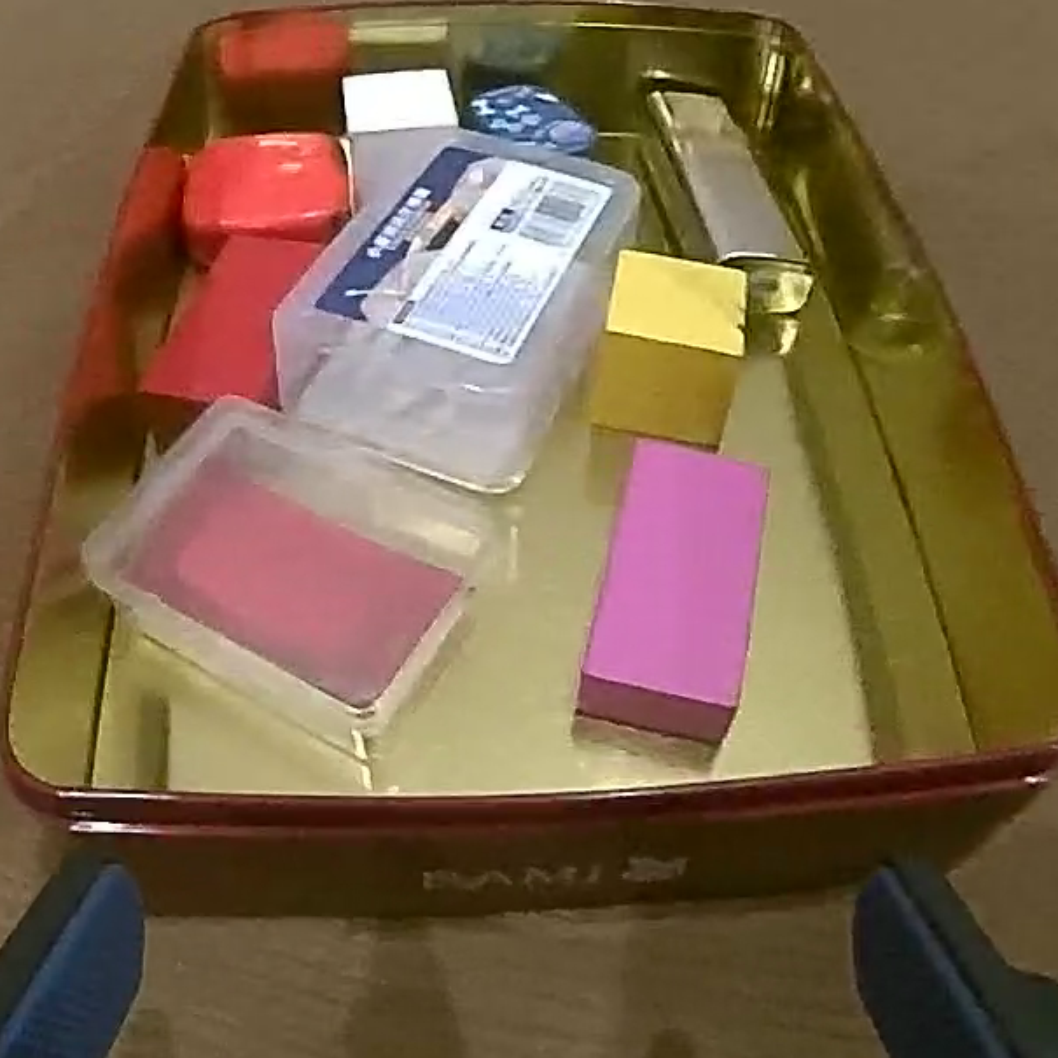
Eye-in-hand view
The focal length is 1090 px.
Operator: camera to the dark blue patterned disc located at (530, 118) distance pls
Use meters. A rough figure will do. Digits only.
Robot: 0.28
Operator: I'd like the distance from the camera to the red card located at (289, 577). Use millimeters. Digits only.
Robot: 193
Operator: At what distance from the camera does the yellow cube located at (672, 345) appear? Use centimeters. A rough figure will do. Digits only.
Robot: 22
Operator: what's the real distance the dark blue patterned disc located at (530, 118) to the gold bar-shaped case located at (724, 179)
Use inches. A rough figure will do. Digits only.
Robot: 2
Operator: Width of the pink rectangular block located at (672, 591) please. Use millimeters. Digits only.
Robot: 28
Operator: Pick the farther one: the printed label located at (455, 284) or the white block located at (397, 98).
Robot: white block
